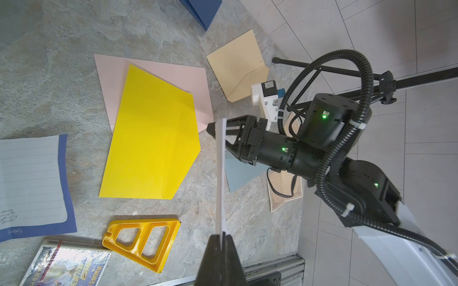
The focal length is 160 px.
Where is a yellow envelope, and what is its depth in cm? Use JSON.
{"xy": [155, 148], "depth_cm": 31.5}
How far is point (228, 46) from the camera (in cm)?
43.2
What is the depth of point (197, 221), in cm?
37.9
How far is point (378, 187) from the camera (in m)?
0.216
